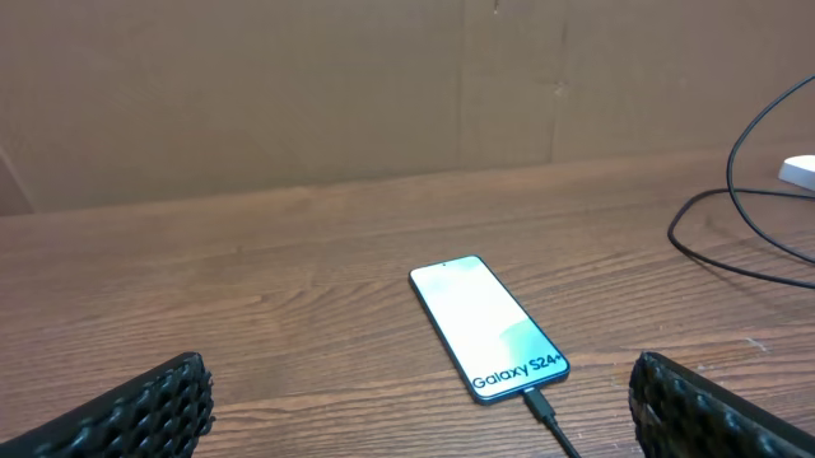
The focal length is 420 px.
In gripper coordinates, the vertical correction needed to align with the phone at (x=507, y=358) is 14.5 cm down.
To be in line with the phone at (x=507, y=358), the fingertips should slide 7.3 cm to the right.
